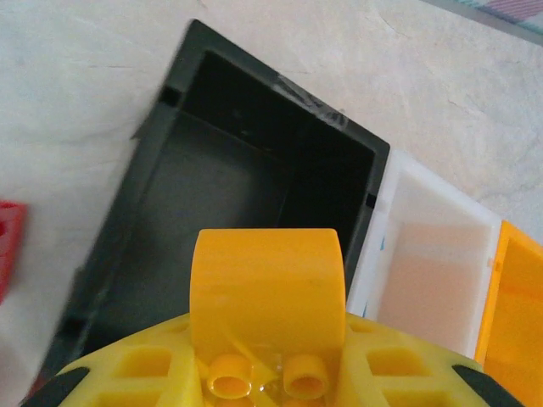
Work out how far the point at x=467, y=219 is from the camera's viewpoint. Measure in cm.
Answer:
~22.9cm
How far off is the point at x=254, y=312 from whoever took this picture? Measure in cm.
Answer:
~6.7cm
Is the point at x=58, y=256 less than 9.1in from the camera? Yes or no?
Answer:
yes
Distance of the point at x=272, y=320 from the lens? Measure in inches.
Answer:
~2.6in
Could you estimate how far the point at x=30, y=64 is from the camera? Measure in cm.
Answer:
~17.0cm
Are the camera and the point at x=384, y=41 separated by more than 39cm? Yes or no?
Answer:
no
